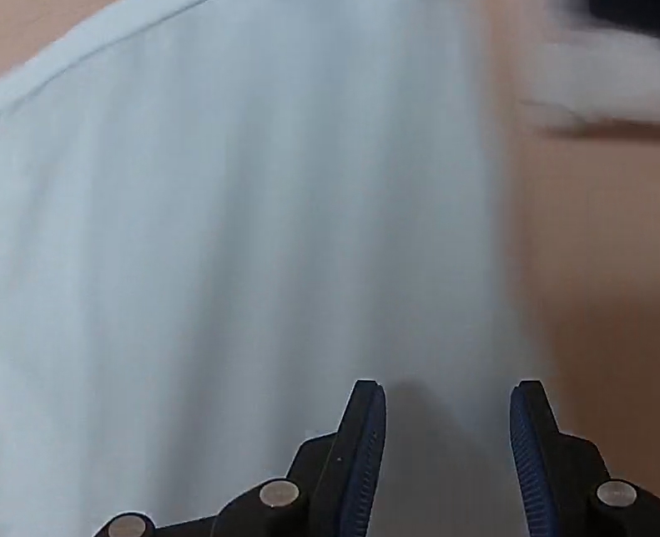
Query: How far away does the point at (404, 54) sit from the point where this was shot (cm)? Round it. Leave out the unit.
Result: 16
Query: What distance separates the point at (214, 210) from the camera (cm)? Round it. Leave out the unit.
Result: 17
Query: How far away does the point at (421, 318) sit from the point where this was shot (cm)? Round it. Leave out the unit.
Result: 14
